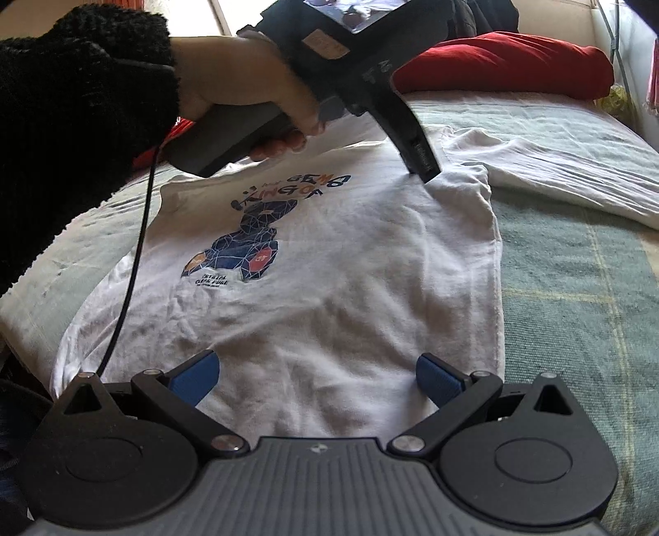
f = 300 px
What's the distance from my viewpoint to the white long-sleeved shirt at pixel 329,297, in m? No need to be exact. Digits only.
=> 0.20
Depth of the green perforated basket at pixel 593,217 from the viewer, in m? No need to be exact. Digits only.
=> Green perforated basket not visible
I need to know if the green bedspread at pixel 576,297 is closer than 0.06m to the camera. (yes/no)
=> No
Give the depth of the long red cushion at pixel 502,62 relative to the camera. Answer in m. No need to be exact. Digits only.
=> 0.51
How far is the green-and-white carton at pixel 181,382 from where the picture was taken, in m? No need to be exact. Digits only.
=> Not in view
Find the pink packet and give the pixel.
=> No pink packet visible
